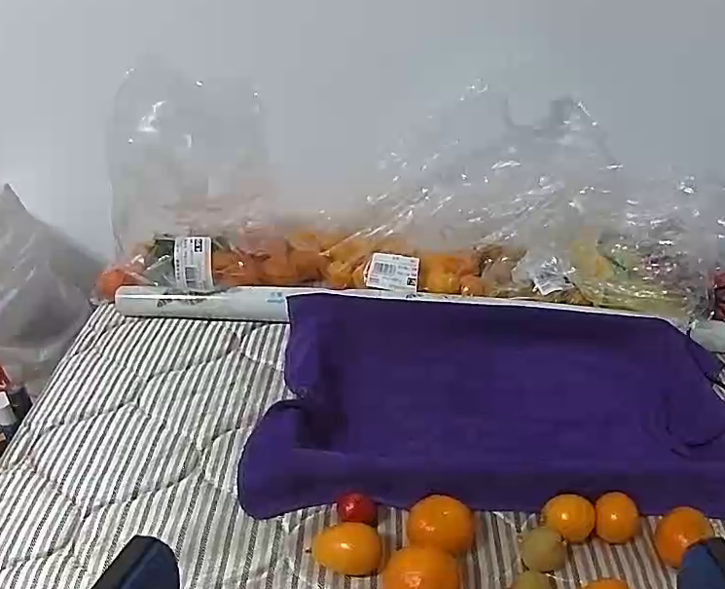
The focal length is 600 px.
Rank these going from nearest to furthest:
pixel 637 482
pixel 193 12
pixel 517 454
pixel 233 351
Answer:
pixel 637 482 < pixel 517 454 < pixel 233 351 < pixel 193 12

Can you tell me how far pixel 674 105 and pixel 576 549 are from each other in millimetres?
526

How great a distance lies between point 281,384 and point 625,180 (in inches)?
15.82

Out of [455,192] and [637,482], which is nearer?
[637,482]

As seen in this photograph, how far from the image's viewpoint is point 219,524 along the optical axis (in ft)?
1.200

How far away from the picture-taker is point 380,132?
64.6cm

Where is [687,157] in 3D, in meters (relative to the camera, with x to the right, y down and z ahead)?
(0.387, -0.178, 0.638)

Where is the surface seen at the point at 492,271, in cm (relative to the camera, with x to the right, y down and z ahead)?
(13.4, -2.5, 61.0)

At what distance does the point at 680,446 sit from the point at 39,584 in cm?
47.9

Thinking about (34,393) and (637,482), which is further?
(34,393)

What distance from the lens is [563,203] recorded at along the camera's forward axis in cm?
60.1

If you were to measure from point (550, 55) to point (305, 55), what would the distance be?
26.4 cm

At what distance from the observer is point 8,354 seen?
602 millimetres

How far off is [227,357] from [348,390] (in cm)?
12.7

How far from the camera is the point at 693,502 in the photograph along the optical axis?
1.166 ft

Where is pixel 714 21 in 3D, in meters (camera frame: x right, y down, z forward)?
(0.393, -0.334, 0.557)

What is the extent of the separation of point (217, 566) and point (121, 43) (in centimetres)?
56.1

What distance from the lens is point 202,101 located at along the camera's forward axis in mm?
467

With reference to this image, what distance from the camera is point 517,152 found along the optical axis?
61.5 cm

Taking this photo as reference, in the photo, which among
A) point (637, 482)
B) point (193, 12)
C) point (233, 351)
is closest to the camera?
point (637, 482)

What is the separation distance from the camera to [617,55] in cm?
59.1

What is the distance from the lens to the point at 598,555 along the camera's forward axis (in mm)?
337

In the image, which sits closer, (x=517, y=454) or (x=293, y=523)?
(x=293, y=523)
